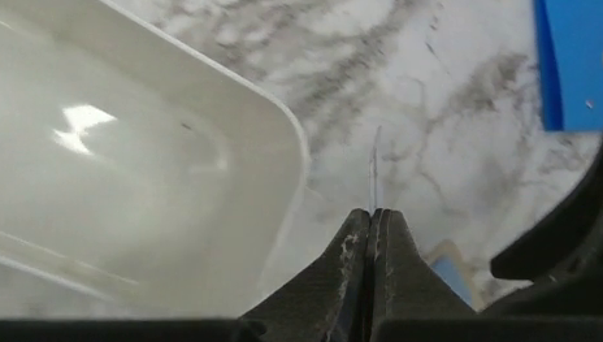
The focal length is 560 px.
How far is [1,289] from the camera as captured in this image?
277mm

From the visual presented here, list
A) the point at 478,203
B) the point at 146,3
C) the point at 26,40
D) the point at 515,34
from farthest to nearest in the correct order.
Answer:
the point at 515,34, the point at 478,203, the point at 146,3, the point at 26,40

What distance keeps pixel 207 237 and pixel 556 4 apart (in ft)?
1.162

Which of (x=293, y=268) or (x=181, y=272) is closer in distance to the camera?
(x=181, y=272)

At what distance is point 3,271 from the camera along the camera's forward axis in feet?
0.912

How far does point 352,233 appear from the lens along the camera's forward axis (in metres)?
0.121

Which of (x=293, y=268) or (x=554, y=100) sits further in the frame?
(x=554, y=100)

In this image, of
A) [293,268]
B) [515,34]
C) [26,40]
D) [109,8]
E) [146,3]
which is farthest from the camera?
[515,34]

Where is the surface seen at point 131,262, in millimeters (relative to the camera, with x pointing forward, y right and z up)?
(302, -82, -45)

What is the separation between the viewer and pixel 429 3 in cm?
40.4

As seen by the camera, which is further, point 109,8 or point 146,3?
point 146,3

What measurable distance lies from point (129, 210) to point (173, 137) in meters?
0.043

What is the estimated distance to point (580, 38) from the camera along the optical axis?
0.464m

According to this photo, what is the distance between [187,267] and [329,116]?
12.3 cm

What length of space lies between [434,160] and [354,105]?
77mm

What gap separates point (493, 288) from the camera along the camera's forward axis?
0.419m

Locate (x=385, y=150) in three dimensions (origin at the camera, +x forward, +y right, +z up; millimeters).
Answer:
(378, 57, 14)

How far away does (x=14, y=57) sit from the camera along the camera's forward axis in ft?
0.913

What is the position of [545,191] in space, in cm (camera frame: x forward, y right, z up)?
(45.4, 20.8, -1.8)

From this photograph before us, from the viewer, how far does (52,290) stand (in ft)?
0.939

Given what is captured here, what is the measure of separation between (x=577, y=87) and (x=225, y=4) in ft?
1.006

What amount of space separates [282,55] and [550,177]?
0.859 feet

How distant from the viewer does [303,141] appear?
0.842ft
